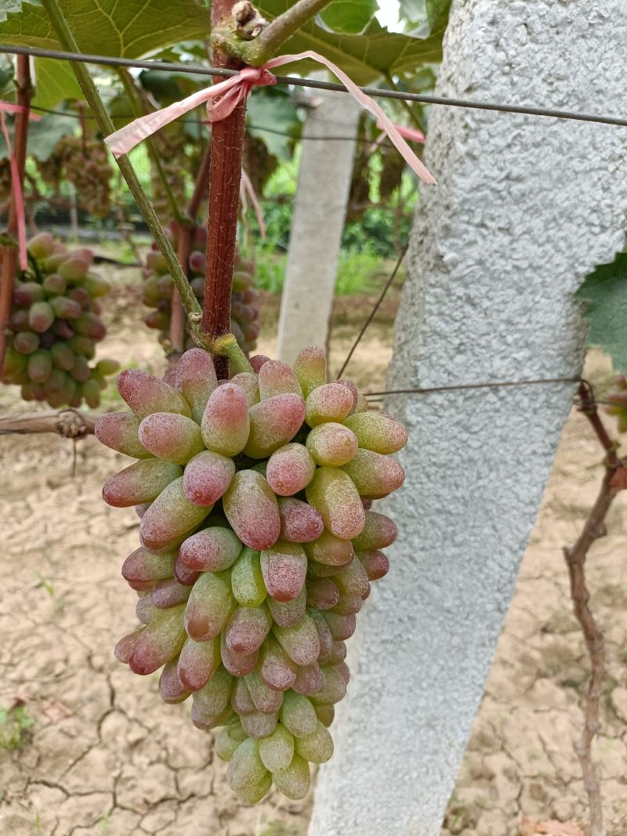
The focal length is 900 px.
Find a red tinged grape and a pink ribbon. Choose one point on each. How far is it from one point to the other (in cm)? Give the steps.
Red tinged grape: at (139, 483), depth ≈ 39.8 cm
Pink ribbon: at (242, 92), depth ≈ 36.4 cm
Difference across the image ≈ 16.8 cm
Depth difference = 39.8 - 36.4 = 3.4 cm
Total distance = √(difference across the image² + depth difference²) = √(16.8² + 3.4²) = 17.1 cm
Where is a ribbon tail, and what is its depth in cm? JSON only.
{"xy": [364, 104], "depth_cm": 38.2}
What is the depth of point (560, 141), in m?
0.459
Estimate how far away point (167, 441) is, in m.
0.380
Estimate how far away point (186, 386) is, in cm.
40.2
